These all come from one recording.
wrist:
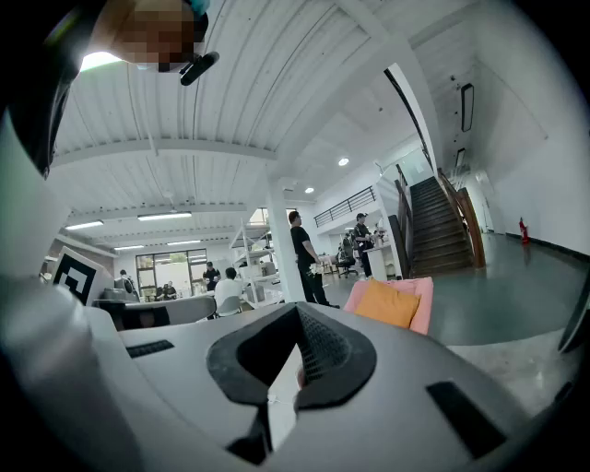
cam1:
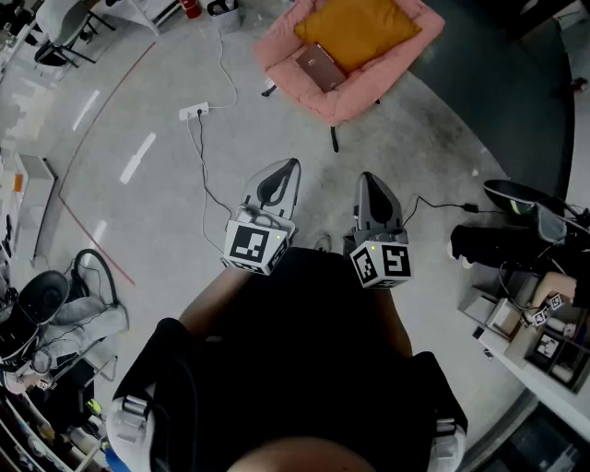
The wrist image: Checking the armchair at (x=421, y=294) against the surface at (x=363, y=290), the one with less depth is the armchair at (x=421, y=294).
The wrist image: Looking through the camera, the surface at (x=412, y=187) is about 15.5 feet away.
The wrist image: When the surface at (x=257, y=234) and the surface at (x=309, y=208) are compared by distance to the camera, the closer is the surface at (x=257, y=234).
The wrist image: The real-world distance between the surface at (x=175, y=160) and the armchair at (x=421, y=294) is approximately 10.1 feet.
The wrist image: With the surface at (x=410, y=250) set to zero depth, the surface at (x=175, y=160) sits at -3.5 feet.
